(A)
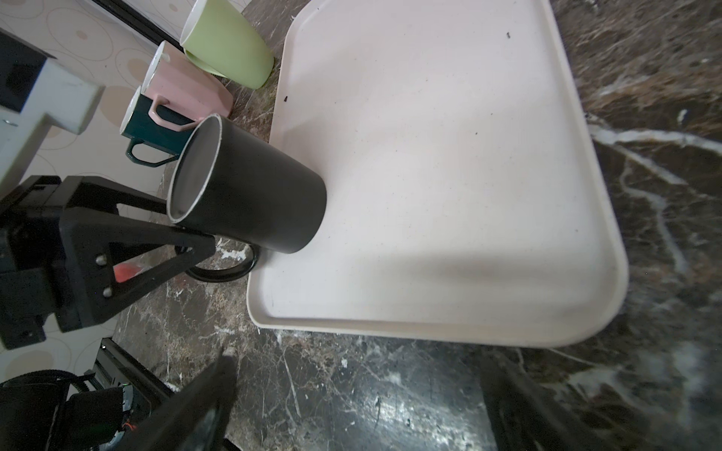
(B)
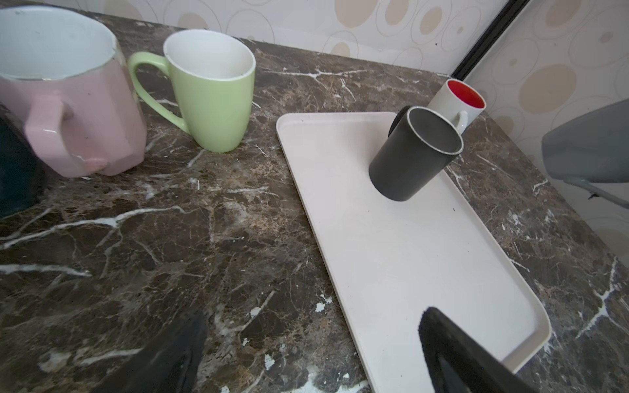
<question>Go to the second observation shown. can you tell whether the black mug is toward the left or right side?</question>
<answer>right</answer>
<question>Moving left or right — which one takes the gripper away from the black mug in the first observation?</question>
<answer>right</answer>
